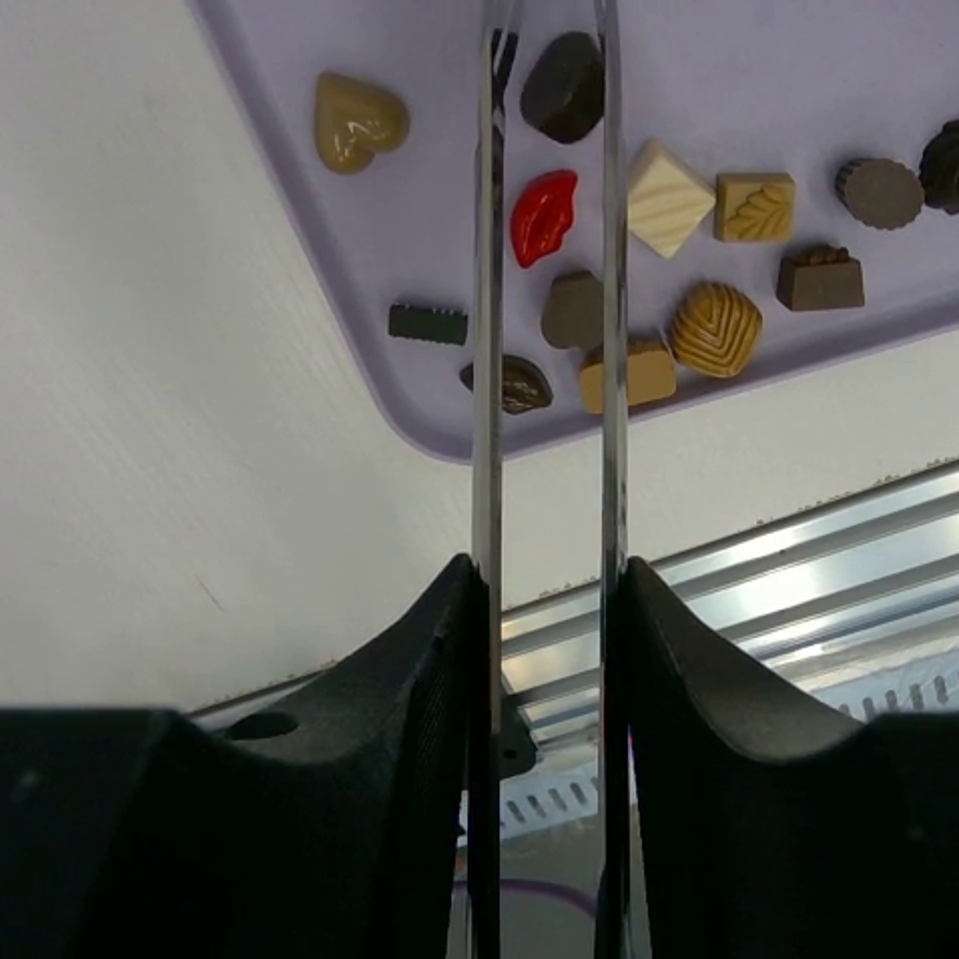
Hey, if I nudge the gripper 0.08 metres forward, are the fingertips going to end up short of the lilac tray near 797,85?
Yes.
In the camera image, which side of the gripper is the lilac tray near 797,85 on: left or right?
Right.
